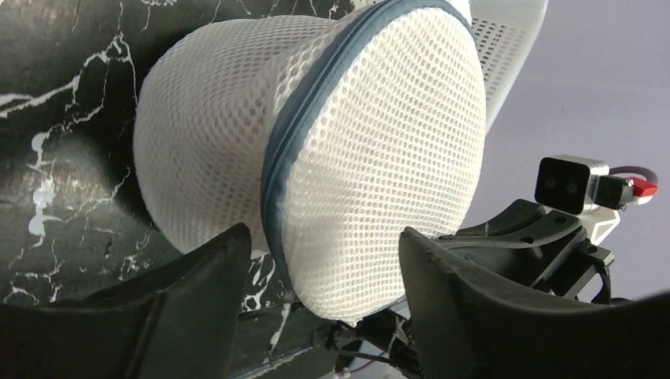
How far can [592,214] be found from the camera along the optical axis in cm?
26.1

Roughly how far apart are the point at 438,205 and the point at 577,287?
0.392ft

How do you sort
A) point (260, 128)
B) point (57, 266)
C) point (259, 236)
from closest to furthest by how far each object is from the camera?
point (260, 128) → point (259, 236) → point (57, 266)

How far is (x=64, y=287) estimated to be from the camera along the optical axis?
186 mm

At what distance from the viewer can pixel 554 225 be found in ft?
0.769

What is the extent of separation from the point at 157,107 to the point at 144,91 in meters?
0.022

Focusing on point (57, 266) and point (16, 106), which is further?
point (57, 266)

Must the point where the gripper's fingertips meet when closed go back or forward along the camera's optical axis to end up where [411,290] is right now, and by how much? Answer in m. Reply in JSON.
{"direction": "back", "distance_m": 0.022}

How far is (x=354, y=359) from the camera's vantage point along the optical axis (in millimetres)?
569

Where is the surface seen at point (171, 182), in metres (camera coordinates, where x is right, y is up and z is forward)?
(-0.077, 0.005, 0.167)

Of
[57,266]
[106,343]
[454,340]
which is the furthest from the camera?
[57,266]

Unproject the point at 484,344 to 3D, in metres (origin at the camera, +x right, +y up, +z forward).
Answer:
(0.031, -0.030, 0.068)

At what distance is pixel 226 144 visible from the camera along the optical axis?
14.0 cm

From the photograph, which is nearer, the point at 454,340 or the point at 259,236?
the point at 454,340

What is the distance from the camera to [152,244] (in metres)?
0.221

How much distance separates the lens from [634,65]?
0.640 m

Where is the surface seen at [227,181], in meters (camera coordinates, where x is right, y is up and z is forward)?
(-0.044, 0.005, 0.148)

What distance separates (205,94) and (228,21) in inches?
3.18

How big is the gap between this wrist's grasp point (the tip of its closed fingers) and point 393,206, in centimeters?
4.5

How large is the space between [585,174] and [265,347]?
335 mm

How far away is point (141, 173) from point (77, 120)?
3.9cm

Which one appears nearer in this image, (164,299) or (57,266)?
(164,299)

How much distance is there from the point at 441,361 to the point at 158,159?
15.1cm

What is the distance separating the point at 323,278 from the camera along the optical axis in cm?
15.6

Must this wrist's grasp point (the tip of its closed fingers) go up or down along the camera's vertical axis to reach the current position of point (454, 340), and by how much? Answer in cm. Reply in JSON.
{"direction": "down", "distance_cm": 1.9}

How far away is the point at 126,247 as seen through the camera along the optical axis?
20.8 centimetres

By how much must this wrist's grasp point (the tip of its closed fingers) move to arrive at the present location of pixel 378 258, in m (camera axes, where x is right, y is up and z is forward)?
(0.029, -0.017, 0.030)
